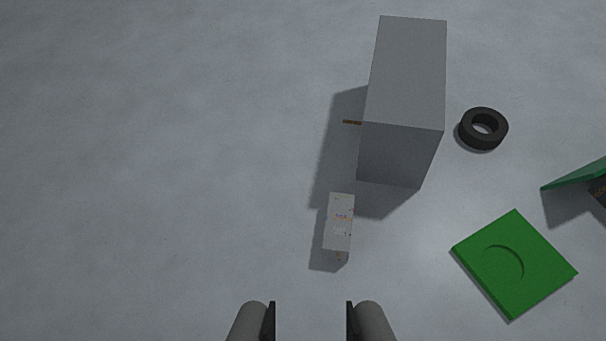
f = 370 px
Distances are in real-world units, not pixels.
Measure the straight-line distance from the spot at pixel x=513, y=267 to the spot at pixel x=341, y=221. 17.8 cm.
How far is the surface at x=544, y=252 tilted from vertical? 90°.
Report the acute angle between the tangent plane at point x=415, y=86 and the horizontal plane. 0°.
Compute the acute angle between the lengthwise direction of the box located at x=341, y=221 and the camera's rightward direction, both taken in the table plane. 81°.
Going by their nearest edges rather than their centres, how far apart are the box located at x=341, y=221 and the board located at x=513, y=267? 10.5 cm.
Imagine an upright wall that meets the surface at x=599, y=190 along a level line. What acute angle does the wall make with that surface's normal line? 90°.
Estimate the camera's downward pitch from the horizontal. 58°.
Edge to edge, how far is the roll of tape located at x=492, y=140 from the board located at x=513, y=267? 8.3 cm.
